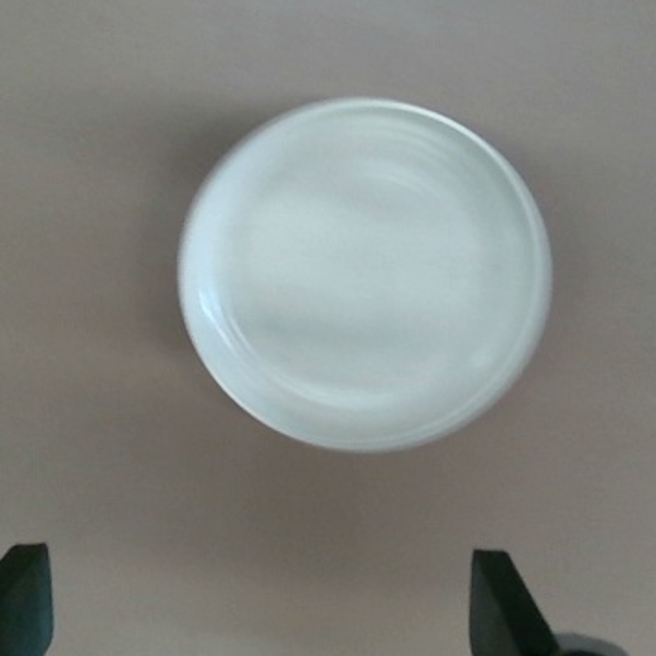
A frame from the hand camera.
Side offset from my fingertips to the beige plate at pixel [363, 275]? right: 0.041 metres
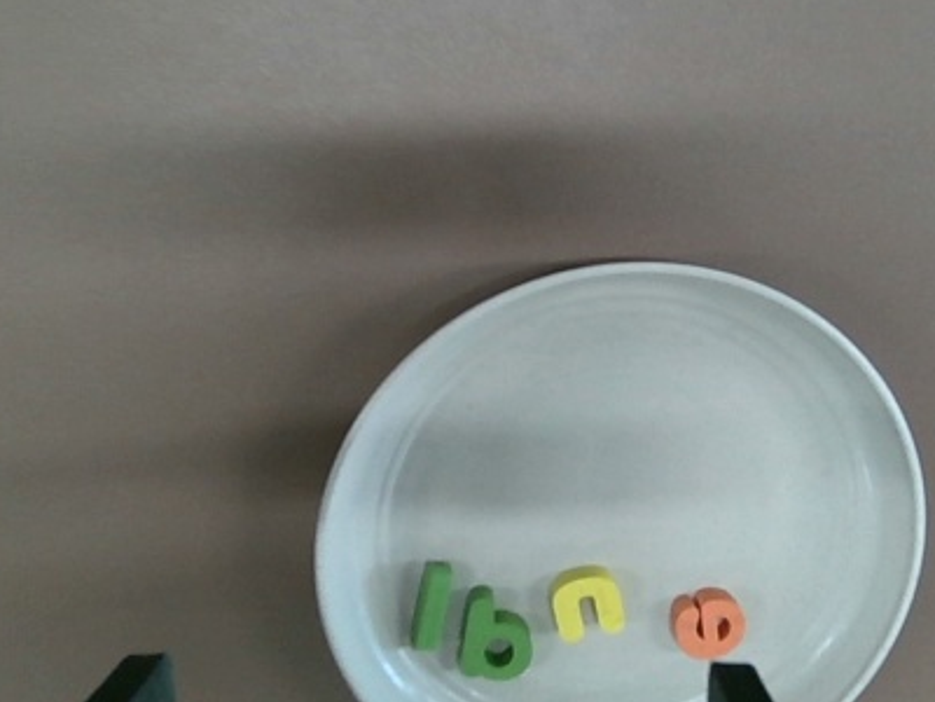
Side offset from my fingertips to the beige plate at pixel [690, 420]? right: 0.073 metres
